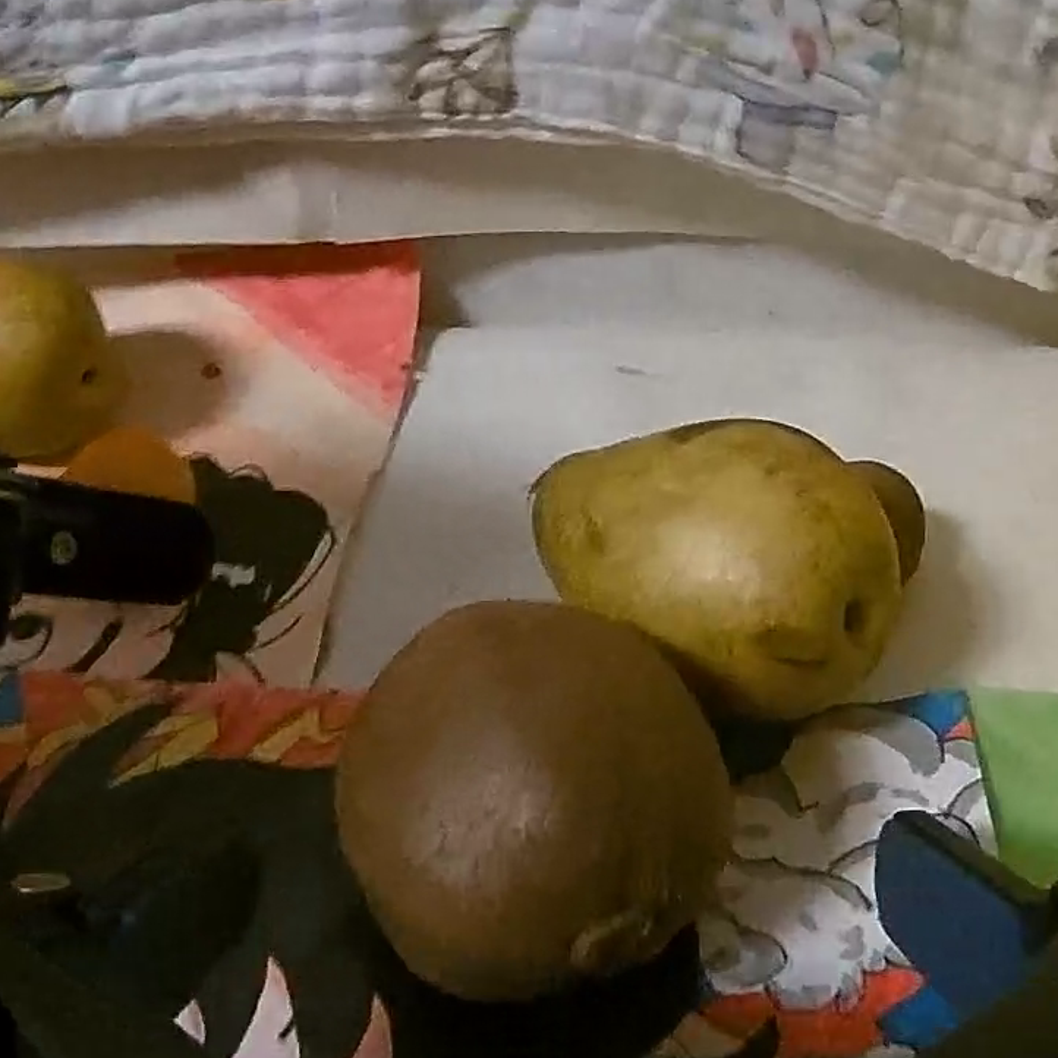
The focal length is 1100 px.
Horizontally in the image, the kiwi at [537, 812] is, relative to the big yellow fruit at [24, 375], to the right.
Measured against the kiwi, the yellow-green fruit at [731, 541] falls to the right in the image.
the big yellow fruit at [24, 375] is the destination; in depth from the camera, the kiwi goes farther
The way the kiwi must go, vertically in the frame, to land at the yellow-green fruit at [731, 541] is up.
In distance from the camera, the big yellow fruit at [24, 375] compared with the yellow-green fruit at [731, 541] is farther.
